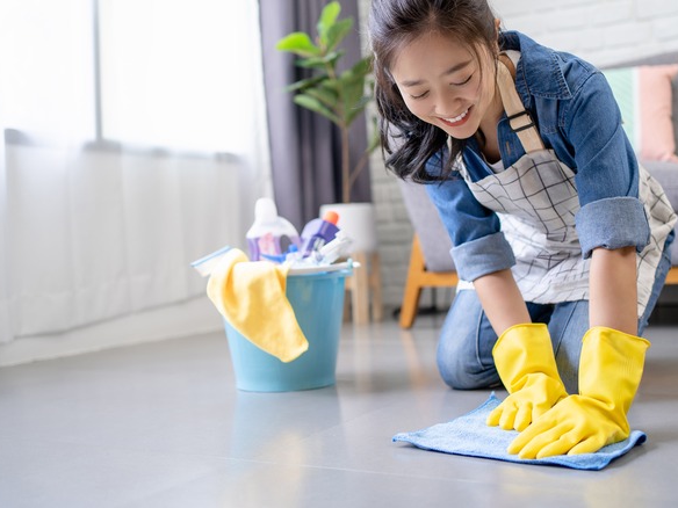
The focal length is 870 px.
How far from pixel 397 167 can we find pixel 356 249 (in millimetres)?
1614

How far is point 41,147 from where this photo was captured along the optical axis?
233 cm

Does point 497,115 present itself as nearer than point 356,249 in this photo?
Yes

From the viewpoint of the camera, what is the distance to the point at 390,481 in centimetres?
98

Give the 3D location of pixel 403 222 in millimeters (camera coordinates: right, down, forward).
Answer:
(262, -130, 3521)

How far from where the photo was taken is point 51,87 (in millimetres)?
2360

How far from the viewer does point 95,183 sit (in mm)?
2485

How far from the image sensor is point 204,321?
9.66 feet

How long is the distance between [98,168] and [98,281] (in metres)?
0.32

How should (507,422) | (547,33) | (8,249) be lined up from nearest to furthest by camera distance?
(507,422)
(8,249)
(547,33)

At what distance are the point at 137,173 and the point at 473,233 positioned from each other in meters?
1.48

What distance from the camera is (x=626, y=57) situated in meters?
3.11

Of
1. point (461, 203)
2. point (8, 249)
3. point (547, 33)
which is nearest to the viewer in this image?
point (461, 203)

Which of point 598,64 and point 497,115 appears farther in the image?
point 598,64

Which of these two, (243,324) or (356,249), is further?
(356,249)

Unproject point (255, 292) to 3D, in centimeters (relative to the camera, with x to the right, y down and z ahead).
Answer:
(-15, 7, 154)

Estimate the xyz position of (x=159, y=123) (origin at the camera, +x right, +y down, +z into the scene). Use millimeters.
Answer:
(-553, -403, 2708)

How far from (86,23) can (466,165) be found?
58.8 inches

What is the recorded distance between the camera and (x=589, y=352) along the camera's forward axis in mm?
1124

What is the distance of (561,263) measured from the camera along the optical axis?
5.28ft

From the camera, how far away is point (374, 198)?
143 inches

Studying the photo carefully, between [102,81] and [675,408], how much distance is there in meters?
1.87

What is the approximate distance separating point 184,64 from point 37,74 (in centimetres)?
57
